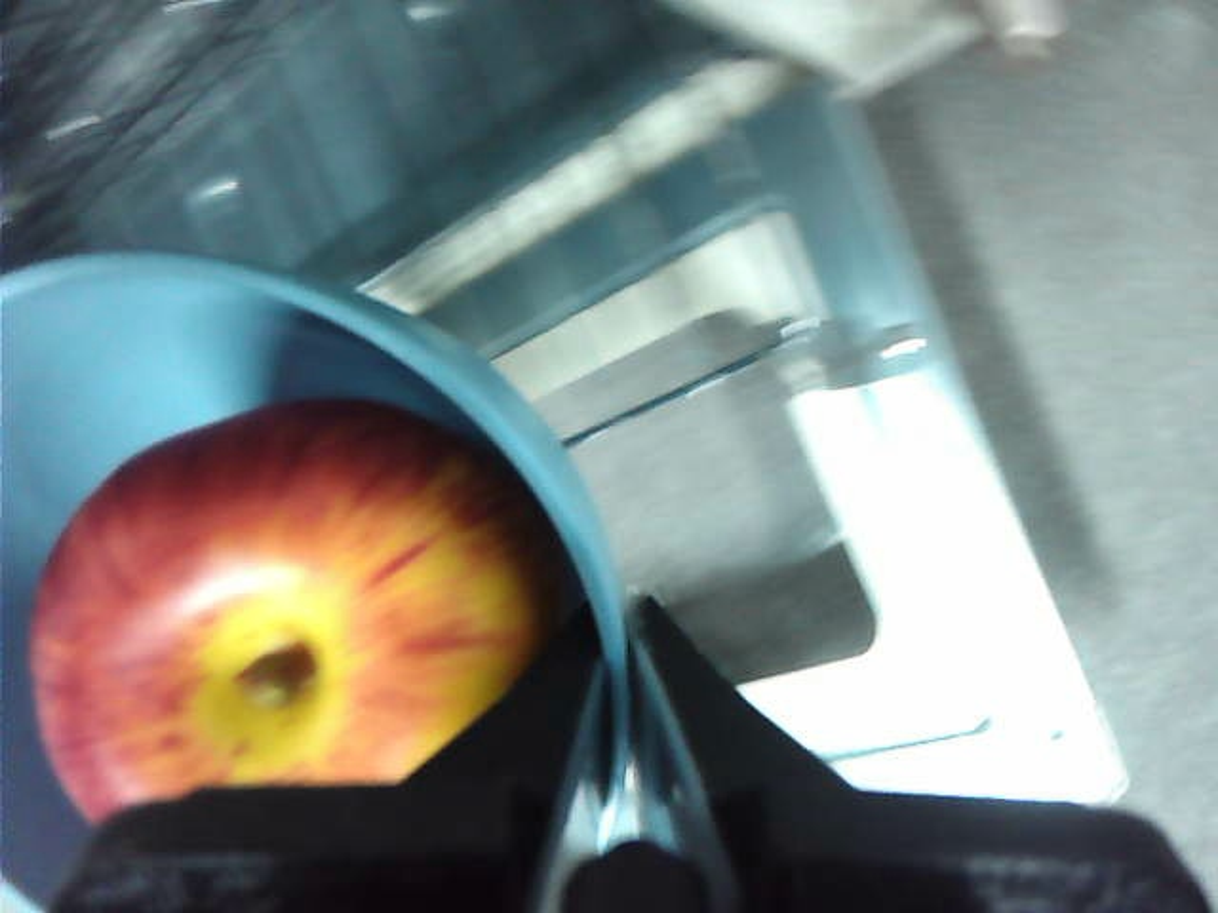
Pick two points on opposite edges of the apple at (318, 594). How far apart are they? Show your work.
Physical span ≈ 7.2 cm
Endpoints: (31, 634), (550, 563)
Span in pixels = √((550 - 31)² + (634 - 563)²) = 524 px
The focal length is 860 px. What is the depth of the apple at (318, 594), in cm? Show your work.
Distance = focal length × physical span / span in pixels = 860 × 7.2 / 524 = 11.8 cm
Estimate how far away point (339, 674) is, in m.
0.112
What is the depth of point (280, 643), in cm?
11.3
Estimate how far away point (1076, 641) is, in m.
0.223
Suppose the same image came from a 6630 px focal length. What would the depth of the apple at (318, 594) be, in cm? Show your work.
Distance = focal length × physical span / span in pixels = 6630 × 7.2 / 524 = 91.1 cm
